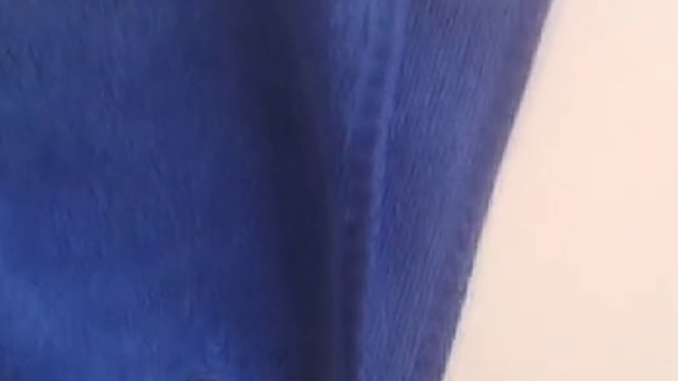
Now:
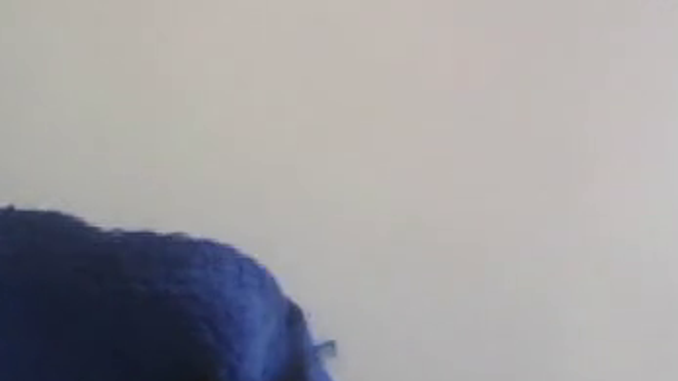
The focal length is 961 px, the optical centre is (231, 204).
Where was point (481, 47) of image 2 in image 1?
out of view
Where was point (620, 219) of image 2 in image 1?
out of view
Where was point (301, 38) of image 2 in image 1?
out of view
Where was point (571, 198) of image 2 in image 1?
out of view
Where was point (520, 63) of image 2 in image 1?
out of view
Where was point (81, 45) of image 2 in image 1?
out of view
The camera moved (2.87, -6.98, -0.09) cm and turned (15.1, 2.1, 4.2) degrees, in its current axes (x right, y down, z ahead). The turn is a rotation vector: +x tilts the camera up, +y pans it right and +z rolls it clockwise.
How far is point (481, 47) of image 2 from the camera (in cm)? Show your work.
Same point in image 1: out of view, so can't triangulate
Depth ≈ 22.5 cm
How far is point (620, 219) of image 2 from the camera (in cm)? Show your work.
Same point in image 1: out of view, so can't triangulate
Depth ≈ 21.0 cm
